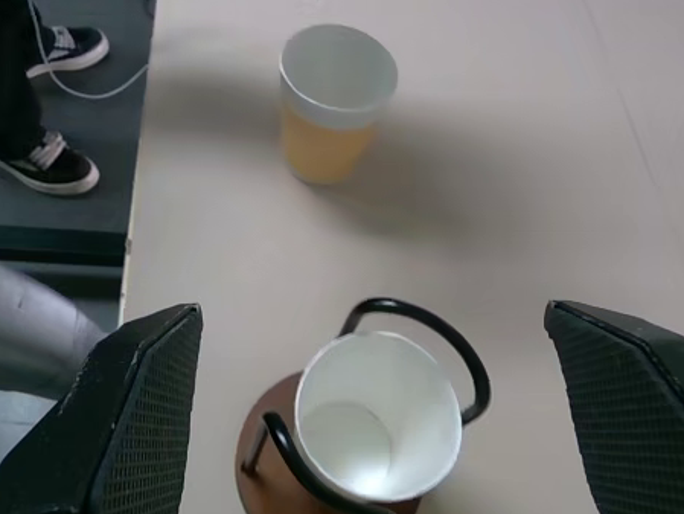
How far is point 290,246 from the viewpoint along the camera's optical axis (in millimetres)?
387

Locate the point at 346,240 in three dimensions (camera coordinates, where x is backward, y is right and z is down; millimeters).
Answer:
(-397, 3, -11)

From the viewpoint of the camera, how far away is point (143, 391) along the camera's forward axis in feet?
0.236

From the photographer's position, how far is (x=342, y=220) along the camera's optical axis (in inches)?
15.91

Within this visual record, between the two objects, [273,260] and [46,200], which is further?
[46,200]

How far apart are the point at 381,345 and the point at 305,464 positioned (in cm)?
7.0

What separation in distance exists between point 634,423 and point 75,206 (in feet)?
3.776

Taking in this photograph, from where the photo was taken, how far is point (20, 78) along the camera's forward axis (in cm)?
94.8

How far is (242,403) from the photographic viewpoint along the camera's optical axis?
328 mm

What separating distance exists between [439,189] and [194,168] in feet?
0.560

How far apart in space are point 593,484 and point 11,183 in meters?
1.197

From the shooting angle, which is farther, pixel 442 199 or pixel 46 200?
pixel 46 200

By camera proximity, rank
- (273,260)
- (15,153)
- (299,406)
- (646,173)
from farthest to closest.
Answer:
(15,153) → (646,173) → (273,260) → (299,406)

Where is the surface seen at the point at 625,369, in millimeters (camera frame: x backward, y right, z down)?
(-81, 37, 15)

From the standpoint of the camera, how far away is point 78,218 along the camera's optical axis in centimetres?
108.5

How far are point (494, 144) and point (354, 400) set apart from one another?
0.770ft

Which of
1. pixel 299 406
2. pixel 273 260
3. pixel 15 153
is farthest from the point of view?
pixel 15 153

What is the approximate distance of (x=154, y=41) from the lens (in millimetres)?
449

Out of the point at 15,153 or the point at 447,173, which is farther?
the point at 15,153

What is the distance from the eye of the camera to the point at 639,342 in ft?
0.261

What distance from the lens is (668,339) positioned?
0.079 m

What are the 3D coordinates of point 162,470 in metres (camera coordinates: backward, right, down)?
(-0.077, -0.023, 0.028)

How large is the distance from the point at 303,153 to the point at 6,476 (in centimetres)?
34.3
